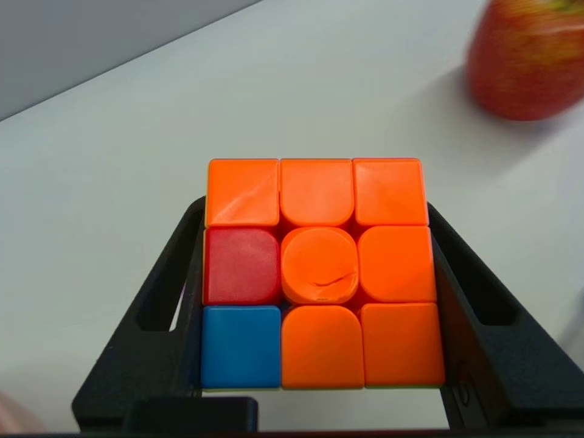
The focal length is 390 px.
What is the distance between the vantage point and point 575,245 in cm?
22.2

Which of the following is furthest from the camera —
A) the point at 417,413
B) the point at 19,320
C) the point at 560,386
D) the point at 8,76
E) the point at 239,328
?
the point at 8,76

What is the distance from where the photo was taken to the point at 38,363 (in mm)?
195

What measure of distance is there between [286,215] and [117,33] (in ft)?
0.817

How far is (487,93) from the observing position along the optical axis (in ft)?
0.815

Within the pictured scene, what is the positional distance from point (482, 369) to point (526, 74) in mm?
205

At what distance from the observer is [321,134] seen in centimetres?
26.2

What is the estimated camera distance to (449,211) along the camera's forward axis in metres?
0.233

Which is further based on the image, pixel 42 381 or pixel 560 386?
pixel 42 381

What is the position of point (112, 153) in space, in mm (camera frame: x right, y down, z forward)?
(-119, -43, 257)

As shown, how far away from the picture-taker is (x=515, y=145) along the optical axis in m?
0.254

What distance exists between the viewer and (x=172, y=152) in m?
0.256

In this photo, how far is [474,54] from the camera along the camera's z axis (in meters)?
0.246

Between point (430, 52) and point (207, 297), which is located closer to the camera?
point (207, 297)

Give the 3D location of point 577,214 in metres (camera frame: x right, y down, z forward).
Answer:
(0.166, -0.003, 0.231)

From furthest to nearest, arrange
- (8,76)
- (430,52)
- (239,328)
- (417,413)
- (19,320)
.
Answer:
(430,52) > (8,76) > (19,320) > (417,413) > (239,328)

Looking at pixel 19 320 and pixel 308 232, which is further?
pixel 19 320

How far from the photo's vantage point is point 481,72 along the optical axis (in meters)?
0.243

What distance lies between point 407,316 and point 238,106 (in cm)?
21.7

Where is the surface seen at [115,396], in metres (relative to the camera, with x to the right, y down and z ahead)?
(-0.031, 0.031, 0.067)

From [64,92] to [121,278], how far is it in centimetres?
16.0

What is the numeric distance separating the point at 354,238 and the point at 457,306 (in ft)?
0.104

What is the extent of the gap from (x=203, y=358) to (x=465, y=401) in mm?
58
